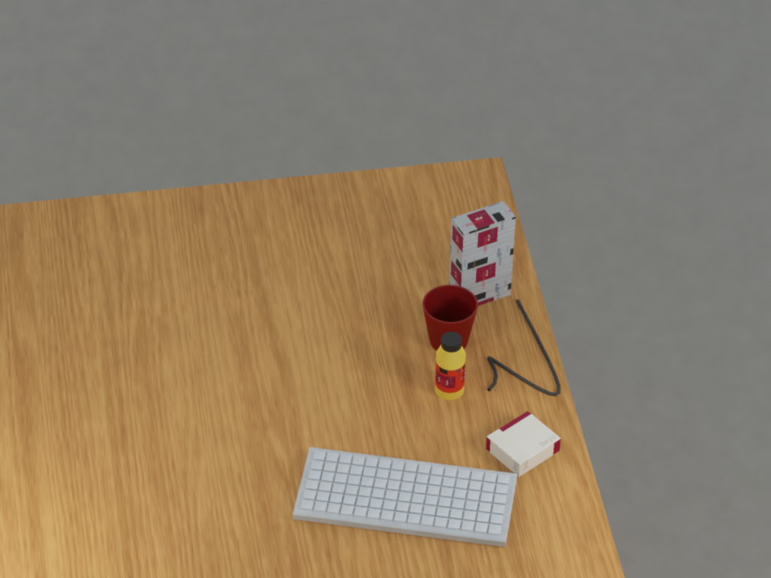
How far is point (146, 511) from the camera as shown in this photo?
3573 mm

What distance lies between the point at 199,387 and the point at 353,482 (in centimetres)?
30.6

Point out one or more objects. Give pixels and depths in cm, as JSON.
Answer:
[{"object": "cup", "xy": [449, 313], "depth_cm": 382.9}]

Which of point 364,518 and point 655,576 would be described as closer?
point 364,518

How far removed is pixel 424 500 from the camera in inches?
140.72

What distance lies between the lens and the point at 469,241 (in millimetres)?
3774

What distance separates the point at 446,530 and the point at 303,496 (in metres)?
0.209

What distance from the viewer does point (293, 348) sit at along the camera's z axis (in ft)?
12.498

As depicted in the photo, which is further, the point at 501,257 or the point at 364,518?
the point at 501,257

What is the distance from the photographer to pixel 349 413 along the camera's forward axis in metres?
3.714

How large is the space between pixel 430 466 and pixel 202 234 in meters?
0.615

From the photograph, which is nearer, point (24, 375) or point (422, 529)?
point (422, 529)

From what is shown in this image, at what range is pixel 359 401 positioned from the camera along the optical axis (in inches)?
146.93

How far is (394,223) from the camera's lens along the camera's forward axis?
4015 millimetres

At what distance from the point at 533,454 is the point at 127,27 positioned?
7.237 ft

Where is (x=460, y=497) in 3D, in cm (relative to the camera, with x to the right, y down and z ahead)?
(10.6, 29.4, 357.6)

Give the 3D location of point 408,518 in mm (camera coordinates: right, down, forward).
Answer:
(32, 321, 3547)

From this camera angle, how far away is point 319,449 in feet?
11.951
